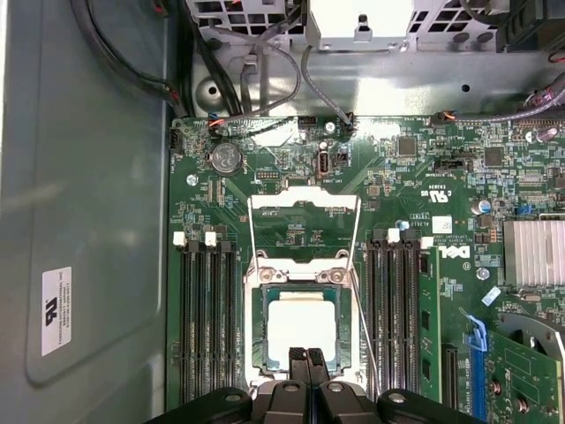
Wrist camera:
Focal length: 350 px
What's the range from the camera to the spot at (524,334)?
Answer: 0.185 metres.
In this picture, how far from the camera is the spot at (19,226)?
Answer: 0.113 metres.
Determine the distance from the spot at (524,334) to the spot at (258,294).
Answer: 0.153 metres.
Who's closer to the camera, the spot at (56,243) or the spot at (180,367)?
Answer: The spot at (56,243).
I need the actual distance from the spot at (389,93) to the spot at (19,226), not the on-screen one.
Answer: 0.234 metres.
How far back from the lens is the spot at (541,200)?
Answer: 0.231 metres.
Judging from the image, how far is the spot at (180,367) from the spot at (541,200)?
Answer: 0.265 metres.
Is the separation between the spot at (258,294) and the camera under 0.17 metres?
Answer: No.
